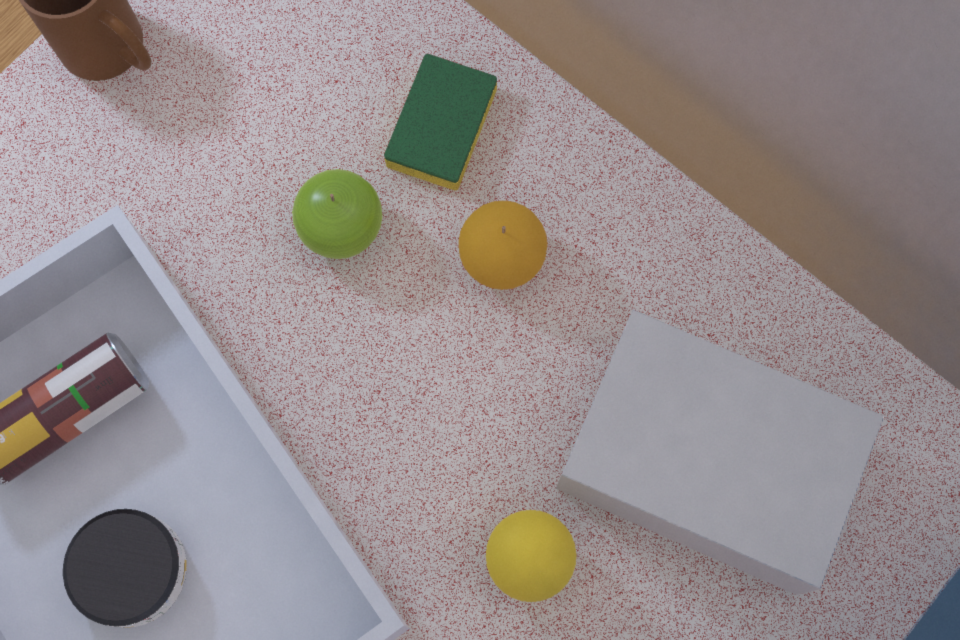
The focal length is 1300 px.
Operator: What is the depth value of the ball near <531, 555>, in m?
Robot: About 0.922 m.
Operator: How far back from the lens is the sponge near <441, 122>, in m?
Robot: About 1.053 m.
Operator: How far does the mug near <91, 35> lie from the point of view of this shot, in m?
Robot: About 1.019 m.
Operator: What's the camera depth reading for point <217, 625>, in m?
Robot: About 0.971 m.
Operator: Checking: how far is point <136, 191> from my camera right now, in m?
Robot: About 1.064 m.
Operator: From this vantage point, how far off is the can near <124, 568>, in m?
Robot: About 0.948 m.
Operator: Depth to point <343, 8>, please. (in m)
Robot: About 1.107 m.
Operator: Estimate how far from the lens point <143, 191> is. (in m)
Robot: About 1.064 m.
